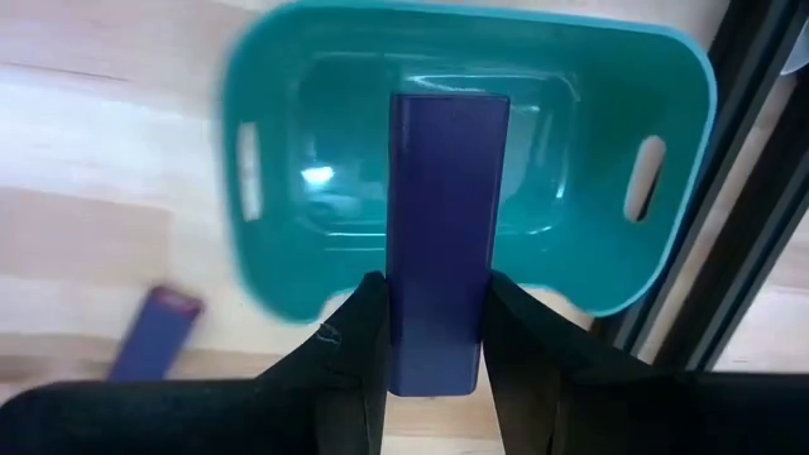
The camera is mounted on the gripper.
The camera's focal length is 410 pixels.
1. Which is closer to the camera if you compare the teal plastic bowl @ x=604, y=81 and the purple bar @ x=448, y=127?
the purple bar
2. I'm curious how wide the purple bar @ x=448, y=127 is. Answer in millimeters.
24 millimeters
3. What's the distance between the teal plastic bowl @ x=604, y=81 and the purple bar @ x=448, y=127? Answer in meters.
0.122 meters
